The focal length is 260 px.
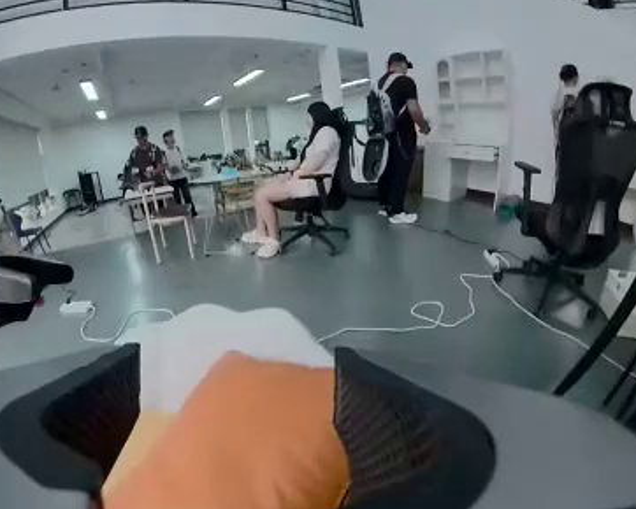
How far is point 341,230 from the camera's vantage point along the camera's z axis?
2430 mm

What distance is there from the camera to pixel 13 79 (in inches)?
66.53

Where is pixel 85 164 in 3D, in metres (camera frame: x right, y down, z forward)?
(-6.074, -2.349, 5.002)

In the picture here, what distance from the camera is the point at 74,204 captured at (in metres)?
5.312

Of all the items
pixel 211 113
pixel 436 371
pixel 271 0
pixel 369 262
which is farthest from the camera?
pixel 211 113

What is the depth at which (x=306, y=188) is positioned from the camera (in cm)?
193.4

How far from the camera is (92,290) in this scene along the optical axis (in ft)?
5.048

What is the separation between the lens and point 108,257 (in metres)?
2.119

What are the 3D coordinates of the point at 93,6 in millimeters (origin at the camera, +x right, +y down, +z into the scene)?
(-2347, -2878, 1512)

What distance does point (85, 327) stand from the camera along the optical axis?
1.168 metres

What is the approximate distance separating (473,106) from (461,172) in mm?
891

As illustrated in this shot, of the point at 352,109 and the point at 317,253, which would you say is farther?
the point at 352,109

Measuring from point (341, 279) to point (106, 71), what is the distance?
15.385 feet

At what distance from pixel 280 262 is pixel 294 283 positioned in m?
0.345

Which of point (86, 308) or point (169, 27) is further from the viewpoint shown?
point (169, 27)

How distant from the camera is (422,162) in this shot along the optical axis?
3.893 meters

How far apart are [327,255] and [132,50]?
3767 millimetres
